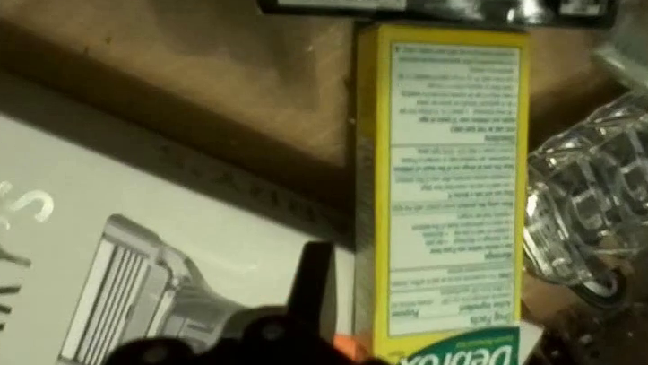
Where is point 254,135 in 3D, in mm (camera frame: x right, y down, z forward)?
(-22, -15, 218)

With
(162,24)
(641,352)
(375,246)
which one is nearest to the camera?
(375,246)

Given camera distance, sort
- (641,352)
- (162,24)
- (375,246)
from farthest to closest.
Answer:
(641,352) > (162,24) > (375,246)

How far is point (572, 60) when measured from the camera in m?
0.198

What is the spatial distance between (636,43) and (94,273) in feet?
0.553

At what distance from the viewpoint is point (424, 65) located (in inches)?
6.95

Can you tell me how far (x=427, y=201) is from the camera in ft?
0.589

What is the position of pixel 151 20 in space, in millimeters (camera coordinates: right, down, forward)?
(-50, -48, 200)

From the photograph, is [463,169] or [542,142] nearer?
[463,169]

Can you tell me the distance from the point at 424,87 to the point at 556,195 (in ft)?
0.214

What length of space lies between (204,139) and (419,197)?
7.8 cm

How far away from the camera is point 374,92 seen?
17.9cm

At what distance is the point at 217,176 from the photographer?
0.678 ft

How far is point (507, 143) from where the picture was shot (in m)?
0.182

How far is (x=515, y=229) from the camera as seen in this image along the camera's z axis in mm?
186

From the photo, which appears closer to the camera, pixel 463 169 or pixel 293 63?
pixel 463 169

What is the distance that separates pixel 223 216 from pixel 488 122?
0.263ft

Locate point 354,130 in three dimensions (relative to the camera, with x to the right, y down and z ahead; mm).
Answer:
(10, -17, 218)

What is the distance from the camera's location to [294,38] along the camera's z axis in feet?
0.664

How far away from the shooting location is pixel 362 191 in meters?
0.191

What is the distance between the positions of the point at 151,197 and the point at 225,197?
2.0 cm

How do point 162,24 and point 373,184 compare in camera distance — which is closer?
point 373,184

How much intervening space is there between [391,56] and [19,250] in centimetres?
11.5
